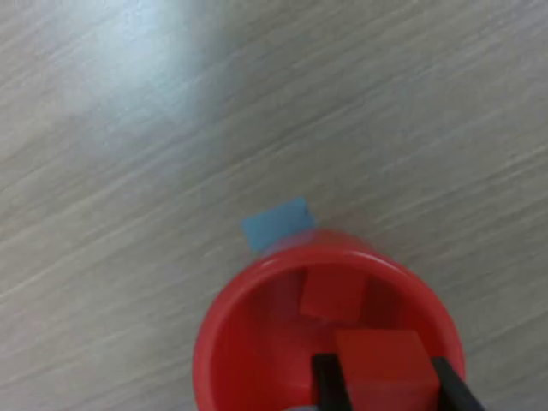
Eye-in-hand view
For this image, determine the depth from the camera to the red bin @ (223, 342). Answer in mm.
202
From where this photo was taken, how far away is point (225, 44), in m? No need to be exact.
0.24
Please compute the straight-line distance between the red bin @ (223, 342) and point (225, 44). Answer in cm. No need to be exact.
13
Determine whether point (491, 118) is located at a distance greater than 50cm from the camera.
Nope.
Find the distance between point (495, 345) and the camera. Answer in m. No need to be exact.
0.26
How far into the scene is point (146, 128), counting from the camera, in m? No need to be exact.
0.25
